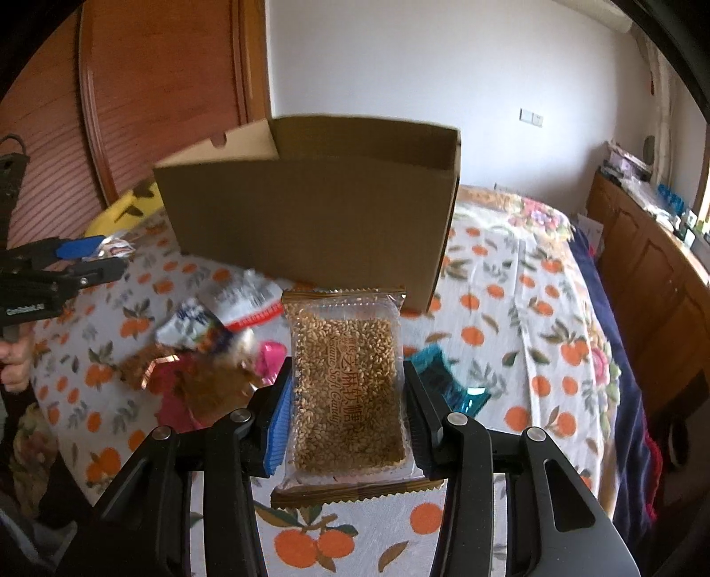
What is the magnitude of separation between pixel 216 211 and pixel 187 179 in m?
0.046

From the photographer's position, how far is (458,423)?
0.072 metres

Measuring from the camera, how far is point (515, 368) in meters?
0.183

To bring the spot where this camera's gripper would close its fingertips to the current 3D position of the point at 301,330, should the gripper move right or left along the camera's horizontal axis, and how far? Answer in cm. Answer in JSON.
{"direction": "left", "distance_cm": 2.1}

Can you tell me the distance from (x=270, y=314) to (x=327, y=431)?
0.146 metres

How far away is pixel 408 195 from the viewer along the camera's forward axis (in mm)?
160

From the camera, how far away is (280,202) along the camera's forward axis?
0.646ft

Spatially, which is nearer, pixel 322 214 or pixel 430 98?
pixel 322 214

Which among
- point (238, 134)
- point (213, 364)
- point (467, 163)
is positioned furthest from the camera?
point (467, 163)

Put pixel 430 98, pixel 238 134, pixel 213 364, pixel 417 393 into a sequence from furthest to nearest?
pixel 430 98 > pixel 238 134 > pixel 213 364 > pixel 417 393

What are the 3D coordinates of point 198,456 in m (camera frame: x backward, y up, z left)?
(-0.060, -0.047, 0.043)

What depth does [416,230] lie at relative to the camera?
0.175 meters

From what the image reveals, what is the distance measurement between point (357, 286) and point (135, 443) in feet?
0.748

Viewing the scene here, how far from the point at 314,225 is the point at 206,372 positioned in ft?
0.430

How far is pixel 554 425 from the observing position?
0.469 feet

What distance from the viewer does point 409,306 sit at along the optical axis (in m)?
0.226

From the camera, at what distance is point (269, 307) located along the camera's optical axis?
22.2cm

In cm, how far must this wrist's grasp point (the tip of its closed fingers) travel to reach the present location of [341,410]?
3.6

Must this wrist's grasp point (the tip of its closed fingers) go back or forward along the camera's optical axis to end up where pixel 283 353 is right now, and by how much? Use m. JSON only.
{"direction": "forward", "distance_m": 0.059}

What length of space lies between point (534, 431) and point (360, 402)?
0.063 meters

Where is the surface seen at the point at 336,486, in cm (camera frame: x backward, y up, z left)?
(-8.0, -6.8, 0.4)

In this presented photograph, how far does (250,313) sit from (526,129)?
78.89 inches

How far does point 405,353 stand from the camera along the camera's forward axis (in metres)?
0.200

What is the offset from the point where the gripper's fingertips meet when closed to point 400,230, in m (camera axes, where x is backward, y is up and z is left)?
(-0.050, 0.080, -0.034)

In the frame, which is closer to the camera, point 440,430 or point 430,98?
point 440,430

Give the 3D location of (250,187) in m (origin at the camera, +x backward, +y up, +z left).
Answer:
(-0.196, 0.085, 0.078)

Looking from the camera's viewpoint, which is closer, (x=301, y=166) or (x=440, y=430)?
(x=440, y=430)
